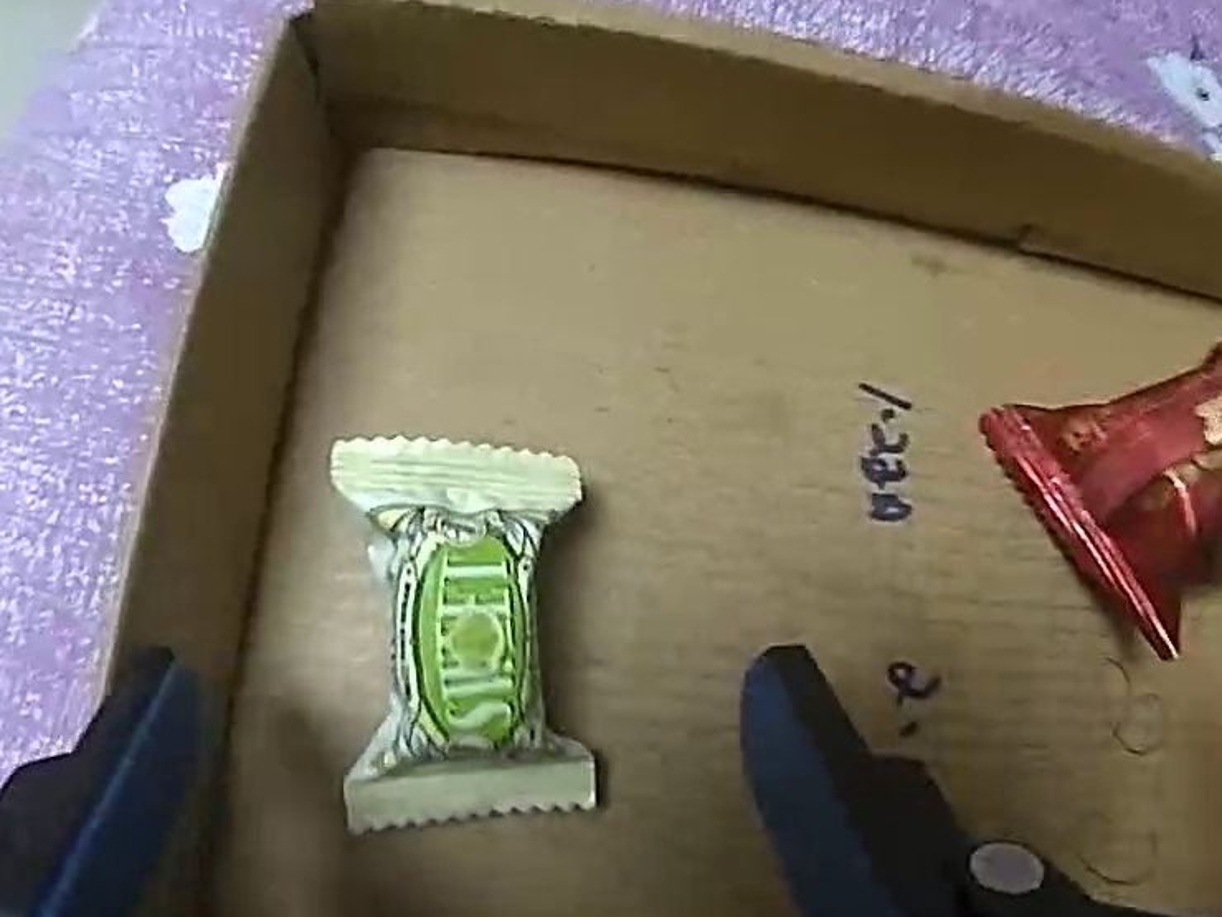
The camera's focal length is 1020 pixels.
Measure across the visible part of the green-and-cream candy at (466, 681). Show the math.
Actual size ≈ 5.3 cm
Opposite edges: (453, 440), (474, 819)
Size in the image = √((474 - 453)² + (819 - 440)²) = 380 px
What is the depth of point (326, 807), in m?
0.14
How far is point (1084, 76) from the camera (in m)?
0.18
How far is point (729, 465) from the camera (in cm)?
15.6
